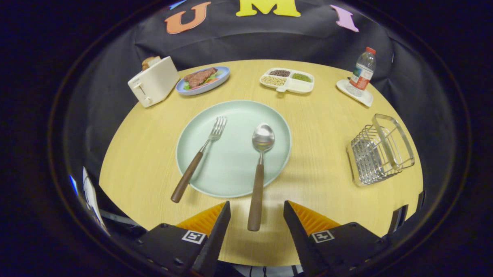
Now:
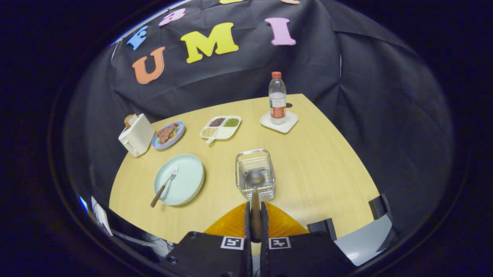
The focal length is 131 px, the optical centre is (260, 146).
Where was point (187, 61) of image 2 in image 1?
[237, 14]
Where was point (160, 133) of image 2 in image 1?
[191, 76]
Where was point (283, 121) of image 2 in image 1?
[360, 94]
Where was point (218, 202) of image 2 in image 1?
[316, 185]
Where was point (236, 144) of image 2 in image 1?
[316, 103]
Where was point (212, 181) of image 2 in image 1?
[299, 149]
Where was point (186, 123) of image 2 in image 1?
[230, 69]
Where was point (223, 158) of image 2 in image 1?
[306, 117]
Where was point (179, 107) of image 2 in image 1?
[214, 57]
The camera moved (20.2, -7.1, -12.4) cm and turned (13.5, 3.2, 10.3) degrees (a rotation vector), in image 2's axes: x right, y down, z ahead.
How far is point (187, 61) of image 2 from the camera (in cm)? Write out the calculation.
In image 1: (237, 14)
Lens distortion: too large to triangulate
Depth ≈ 57.1 cm
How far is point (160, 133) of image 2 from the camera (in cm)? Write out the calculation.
In image 1: (191, 76)
Lens distortion: too large to triangulate
Depth ≈ 52.9 cm
